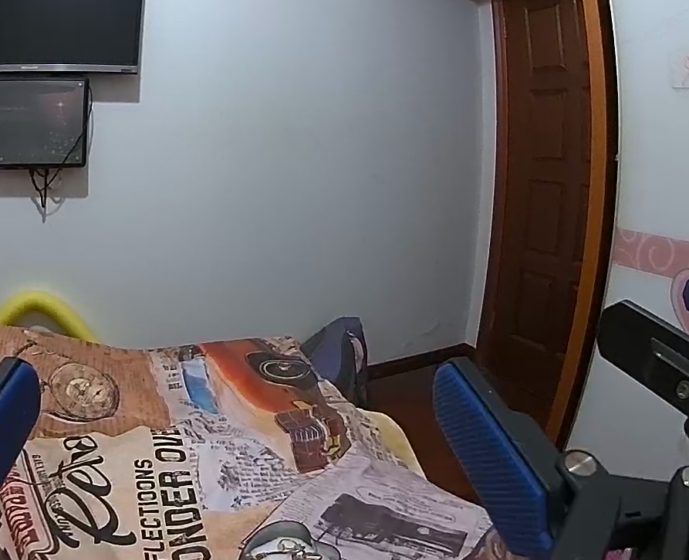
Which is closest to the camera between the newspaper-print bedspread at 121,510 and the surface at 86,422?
The newspaper-print bedspread at 121,510.

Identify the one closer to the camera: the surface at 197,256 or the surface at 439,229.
The surface at 197,256.

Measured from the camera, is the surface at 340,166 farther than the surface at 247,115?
Yes.

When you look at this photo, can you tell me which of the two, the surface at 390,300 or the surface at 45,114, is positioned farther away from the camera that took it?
The surface at 390,300.

